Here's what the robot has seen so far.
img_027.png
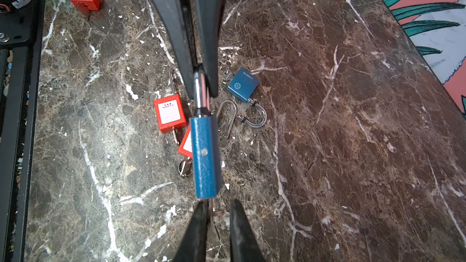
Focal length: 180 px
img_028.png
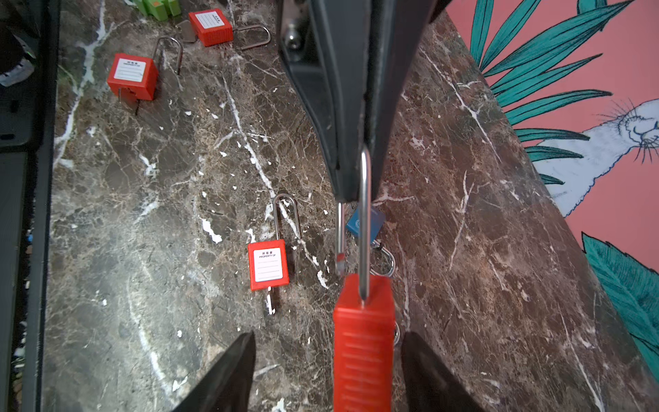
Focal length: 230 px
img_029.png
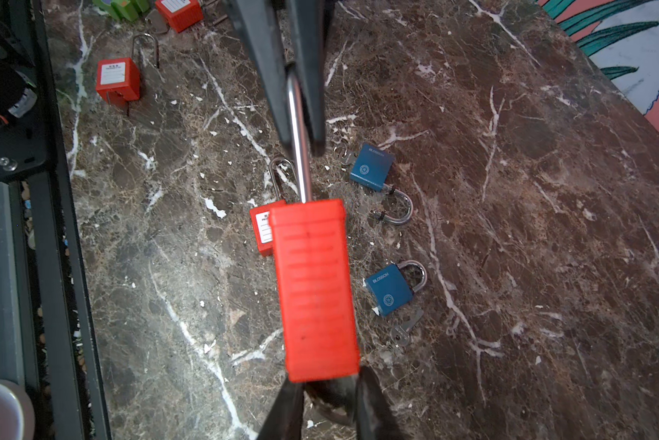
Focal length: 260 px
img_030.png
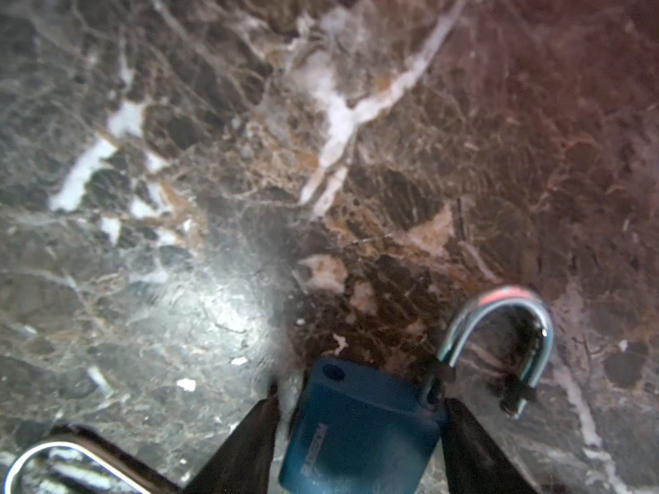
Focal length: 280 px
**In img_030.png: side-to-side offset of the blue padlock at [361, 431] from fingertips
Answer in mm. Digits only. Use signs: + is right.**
+3

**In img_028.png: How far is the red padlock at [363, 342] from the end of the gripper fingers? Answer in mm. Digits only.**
24

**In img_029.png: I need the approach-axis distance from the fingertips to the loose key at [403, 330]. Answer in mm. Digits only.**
123

